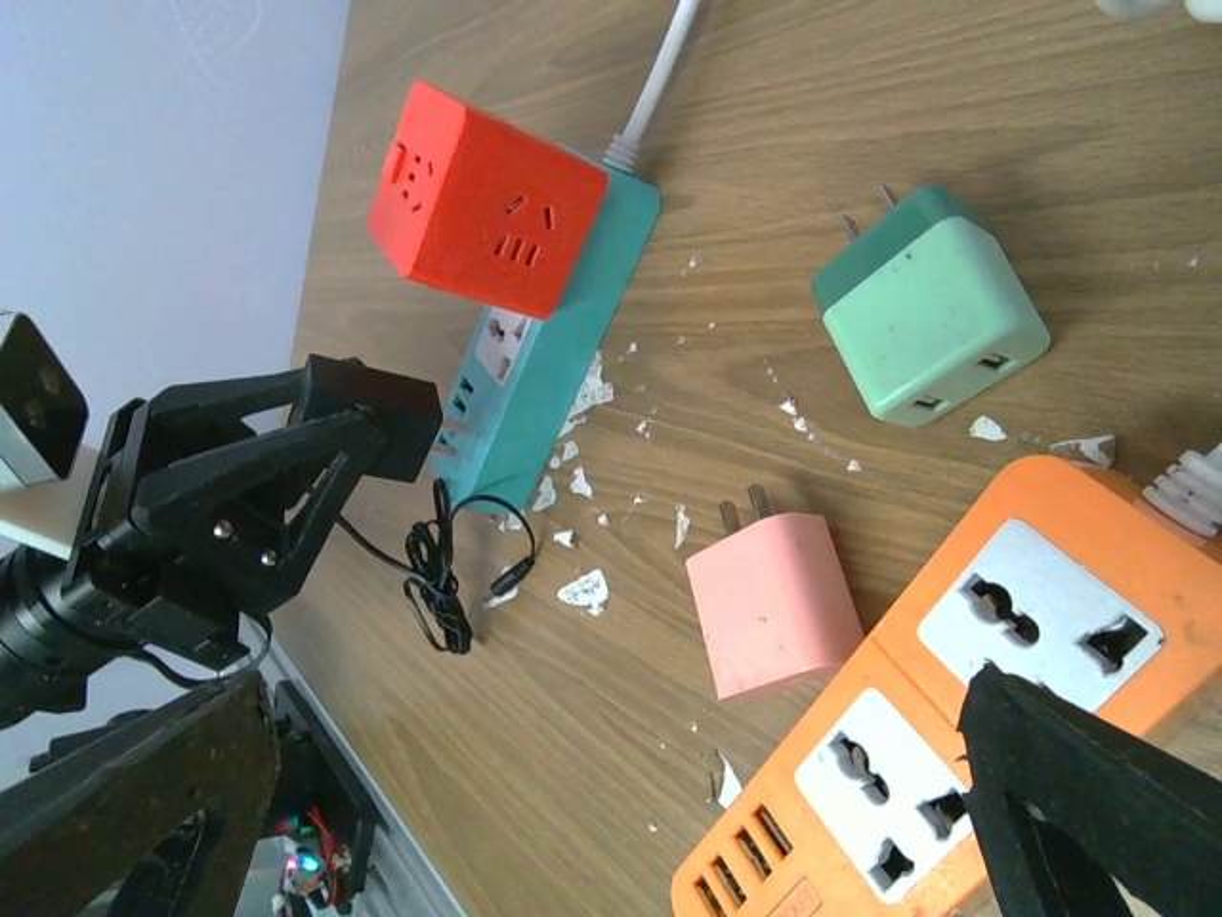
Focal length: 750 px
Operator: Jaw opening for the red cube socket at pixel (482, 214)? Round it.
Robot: About 8 centimeters
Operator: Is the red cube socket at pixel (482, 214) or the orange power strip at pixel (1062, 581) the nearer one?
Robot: The orange power strip
